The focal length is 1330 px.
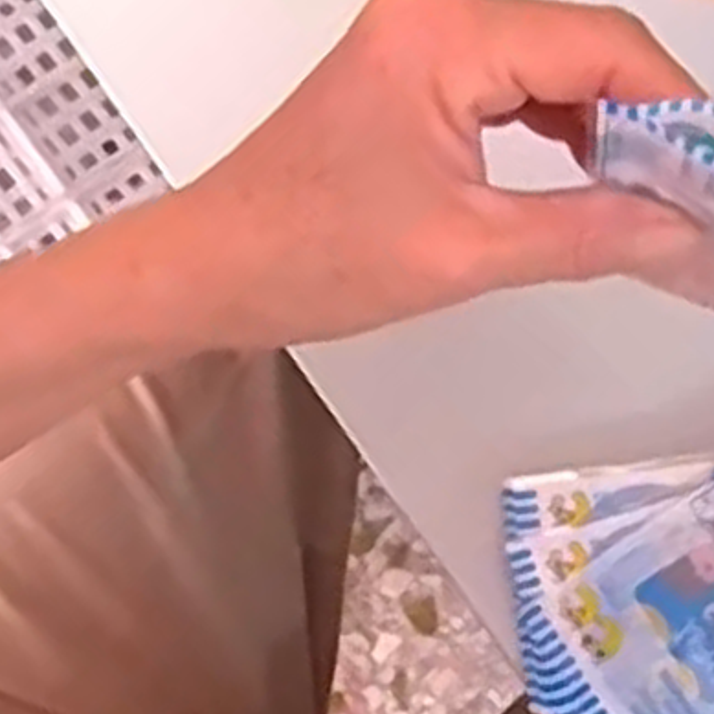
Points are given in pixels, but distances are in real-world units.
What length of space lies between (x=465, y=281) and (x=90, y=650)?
29.8 cm

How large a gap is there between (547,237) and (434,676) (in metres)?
0.80

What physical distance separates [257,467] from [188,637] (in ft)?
0.26

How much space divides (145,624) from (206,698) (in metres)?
0.04

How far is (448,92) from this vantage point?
27.0 centimetres

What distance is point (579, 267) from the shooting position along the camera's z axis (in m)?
0.29

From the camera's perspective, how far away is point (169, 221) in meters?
0.30

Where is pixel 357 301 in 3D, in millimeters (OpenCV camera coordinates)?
(0, -12, 290)

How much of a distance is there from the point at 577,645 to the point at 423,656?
673 millimetres

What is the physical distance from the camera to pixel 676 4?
0.44m

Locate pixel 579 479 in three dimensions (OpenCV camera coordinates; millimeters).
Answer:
(67, 37, 401)

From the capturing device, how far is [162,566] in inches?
21.64

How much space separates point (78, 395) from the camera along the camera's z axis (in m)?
0.32

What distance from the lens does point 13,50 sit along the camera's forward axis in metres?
0.81

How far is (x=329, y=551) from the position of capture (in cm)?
61.1

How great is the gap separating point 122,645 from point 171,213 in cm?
27.7

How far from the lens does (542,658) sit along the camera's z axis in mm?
392

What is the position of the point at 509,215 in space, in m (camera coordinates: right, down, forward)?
(0.033, -0.030, 0.282)
